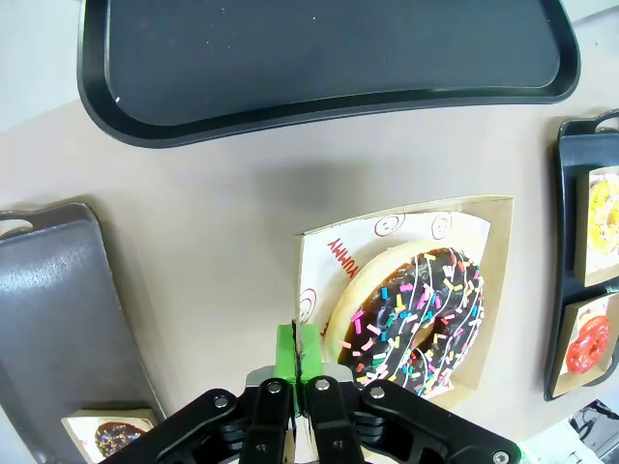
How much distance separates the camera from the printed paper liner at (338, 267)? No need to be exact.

Approx. 15 cm

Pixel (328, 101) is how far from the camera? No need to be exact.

Approx. 30 cm

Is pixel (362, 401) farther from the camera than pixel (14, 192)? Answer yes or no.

No

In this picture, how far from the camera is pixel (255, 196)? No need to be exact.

Approx. 31 cm

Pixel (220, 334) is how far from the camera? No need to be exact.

Approx. 34 cm

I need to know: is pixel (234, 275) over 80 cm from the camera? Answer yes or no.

No

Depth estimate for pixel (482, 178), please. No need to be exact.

Approx. 33 cm

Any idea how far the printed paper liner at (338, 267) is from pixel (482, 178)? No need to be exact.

Approx. 26 cm

